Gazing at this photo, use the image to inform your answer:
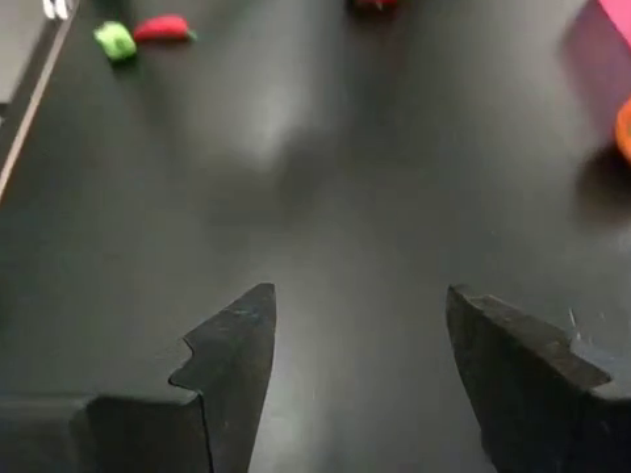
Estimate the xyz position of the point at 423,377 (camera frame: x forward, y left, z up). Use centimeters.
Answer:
(24.9, -6.3, -8.2)

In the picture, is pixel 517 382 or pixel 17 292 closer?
pixel 517 382

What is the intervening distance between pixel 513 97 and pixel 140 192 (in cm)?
31.7

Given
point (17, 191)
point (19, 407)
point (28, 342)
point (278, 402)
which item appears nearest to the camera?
point (19, 407)

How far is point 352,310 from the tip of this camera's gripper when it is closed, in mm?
164

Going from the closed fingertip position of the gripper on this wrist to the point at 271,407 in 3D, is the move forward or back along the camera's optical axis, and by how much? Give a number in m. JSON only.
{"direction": "forward", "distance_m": 0.134}

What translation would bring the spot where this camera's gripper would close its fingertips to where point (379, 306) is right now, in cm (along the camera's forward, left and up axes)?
(16.2, -2.6, -2.7)

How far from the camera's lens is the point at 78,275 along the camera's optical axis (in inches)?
11.31

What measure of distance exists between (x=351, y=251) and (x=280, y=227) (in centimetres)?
5.2

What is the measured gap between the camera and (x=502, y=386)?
80 mm

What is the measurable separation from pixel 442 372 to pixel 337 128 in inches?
8.00

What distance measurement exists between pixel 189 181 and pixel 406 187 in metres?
0.16

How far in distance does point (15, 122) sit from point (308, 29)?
270 millimetres

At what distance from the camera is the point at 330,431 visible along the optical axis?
0.23m

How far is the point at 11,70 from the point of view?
163.0 cm

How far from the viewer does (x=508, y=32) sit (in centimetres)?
41.0

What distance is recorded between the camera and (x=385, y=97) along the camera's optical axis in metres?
0.37

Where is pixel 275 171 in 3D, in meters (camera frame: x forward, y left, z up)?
(0.328, 0.030, 0.049)

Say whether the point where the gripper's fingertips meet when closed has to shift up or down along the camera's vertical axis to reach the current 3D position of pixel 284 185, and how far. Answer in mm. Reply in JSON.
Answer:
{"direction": "up", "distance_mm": 55}

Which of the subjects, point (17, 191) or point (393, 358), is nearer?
point (393, 358)

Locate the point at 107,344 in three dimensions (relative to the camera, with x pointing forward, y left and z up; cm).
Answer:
(26.3, 12.5, -6.5)

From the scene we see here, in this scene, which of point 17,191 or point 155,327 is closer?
point 155,327

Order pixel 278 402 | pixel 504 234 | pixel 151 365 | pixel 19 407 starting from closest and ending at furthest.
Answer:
1. pixel 19 407
2. pixel 151 365
3. pixel 278 402
4. pixel 504 234

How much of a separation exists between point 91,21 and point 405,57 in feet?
1.02

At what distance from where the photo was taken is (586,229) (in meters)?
0.30

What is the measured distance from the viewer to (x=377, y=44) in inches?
15.90

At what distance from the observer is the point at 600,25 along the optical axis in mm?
414
